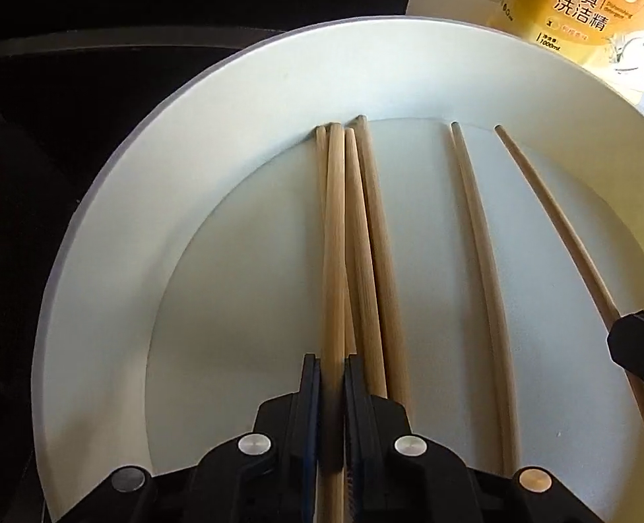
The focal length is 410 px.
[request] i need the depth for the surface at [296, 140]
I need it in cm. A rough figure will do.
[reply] 18 cm, roughly.
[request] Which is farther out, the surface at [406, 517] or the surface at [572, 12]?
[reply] The surface at [572, 12], by depth.
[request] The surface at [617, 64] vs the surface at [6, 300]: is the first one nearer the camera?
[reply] No
